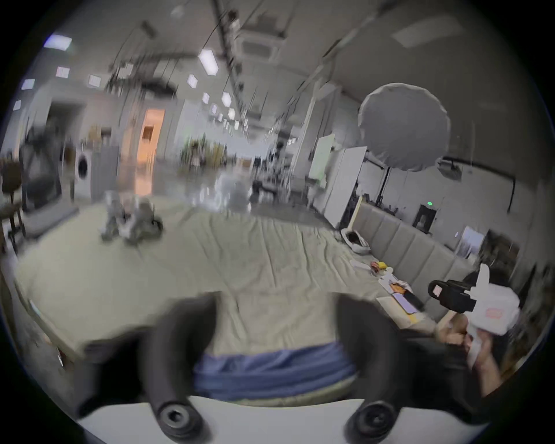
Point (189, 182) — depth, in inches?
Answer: 148.4 inches.
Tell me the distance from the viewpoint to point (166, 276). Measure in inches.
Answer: 17.1 inches.
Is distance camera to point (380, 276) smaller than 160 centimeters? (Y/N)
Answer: Y.
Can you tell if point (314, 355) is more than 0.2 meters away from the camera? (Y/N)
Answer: Y.
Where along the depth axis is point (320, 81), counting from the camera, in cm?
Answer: 470.8 centimeters.
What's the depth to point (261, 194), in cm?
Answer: 380.8 centimeters.
